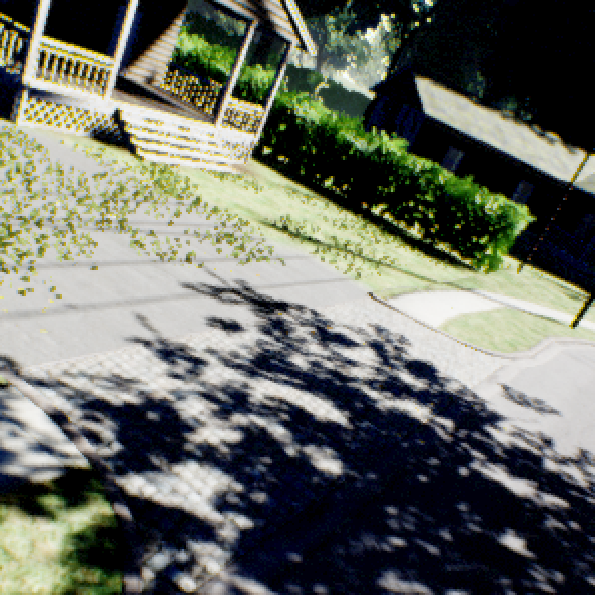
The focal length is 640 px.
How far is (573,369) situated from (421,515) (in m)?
11.7

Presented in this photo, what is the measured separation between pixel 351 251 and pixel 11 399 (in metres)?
13.5

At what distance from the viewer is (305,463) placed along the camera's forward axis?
288 inches

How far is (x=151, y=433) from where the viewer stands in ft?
21.6

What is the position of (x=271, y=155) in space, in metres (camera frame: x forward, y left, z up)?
(28.62, 1.11, 6.01)

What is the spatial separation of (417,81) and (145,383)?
34.9 m

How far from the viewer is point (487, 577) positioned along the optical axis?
676cm

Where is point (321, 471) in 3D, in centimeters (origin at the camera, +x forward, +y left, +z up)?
(731, -29, -206)

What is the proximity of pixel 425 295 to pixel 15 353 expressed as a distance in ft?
40.3

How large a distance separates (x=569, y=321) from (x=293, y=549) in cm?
2015

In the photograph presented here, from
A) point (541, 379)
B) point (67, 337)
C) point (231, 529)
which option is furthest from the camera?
point (541, 379)

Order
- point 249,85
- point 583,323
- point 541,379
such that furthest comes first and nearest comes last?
point 249,85, point 583,323, point 541,379

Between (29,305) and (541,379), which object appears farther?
(541,379)

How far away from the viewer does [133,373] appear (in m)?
7.60

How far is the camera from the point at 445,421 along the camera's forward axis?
10.2 meters

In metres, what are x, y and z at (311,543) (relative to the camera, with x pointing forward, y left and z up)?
(6.06, -0.14, -2.43)

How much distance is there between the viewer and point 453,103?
3871 centimetres

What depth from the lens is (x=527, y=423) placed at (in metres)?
11.8

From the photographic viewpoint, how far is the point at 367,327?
1293 cm

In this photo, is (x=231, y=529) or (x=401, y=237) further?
(x=401, y=237)

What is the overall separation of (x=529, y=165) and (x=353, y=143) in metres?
15.3

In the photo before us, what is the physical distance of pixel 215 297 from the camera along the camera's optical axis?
1105 centimetres

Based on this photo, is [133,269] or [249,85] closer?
[133,269]
